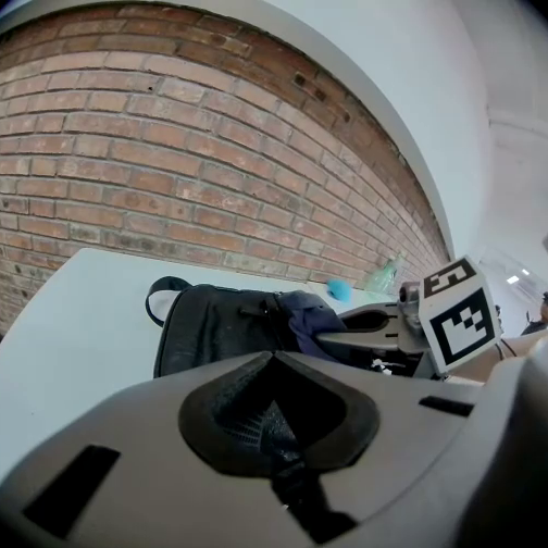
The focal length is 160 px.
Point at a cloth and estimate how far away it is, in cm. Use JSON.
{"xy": [310, 315], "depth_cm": 20.2}
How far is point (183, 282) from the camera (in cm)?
32.0
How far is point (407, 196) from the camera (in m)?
0.662
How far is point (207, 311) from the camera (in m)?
0.200
